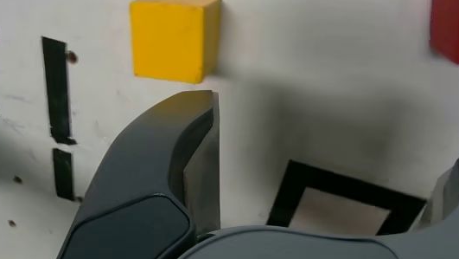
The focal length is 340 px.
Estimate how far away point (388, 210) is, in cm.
23.7
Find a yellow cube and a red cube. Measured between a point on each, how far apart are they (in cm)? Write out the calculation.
Yellow cube: pixel (175, 28), depth ≈ 16.8 cm
Red cube: pixel (457, 23), depth ≈ 15.0 cm
Gap across the image ≈ 12.8 cm
Depth gap = 16.8 - 15.0 = 1.8 cm
Distance = √(gap across the image² + depth gap²) = √(12.8² + 1.8²) = 12.9 cm
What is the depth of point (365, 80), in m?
0.198
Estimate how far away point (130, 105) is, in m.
0.248
